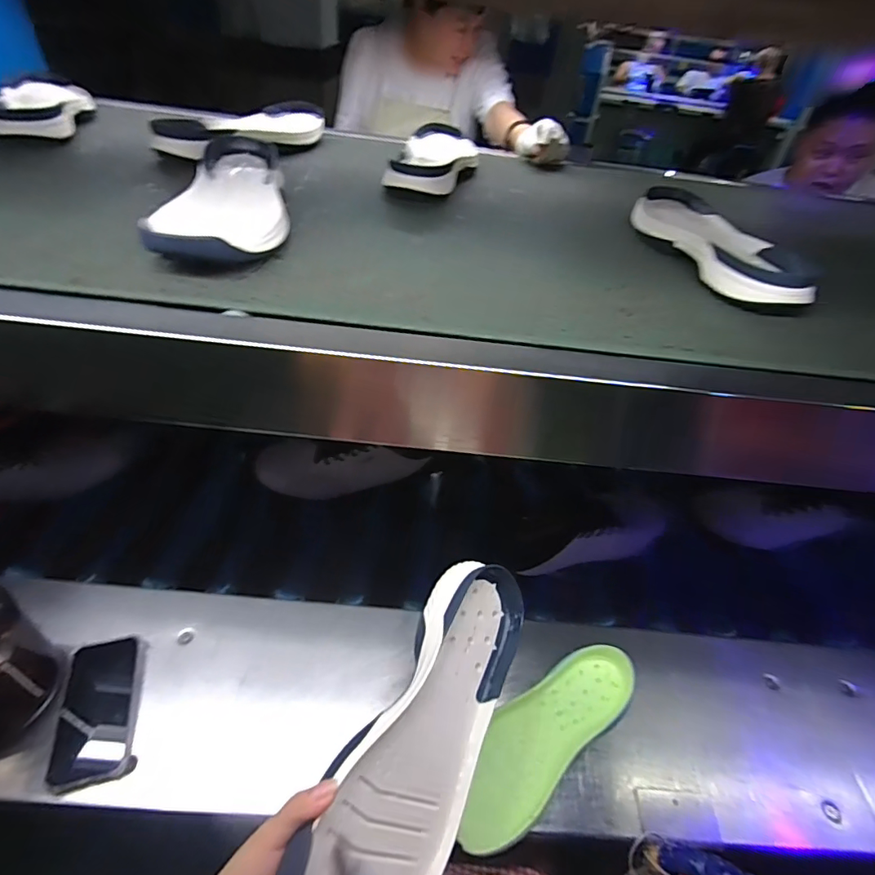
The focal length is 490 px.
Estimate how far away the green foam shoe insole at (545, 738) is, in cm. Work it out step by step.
Endpoints: (616, 647), (458, 844)
Actual span: about 29.3 cm
Span in pixels = sqrt((616 - 458)^2 + (844 - 647)^2) = 253 px
Distance = focal length * actual span / span in pixels = 490 * 29.3 / 253 = 56.7 cm
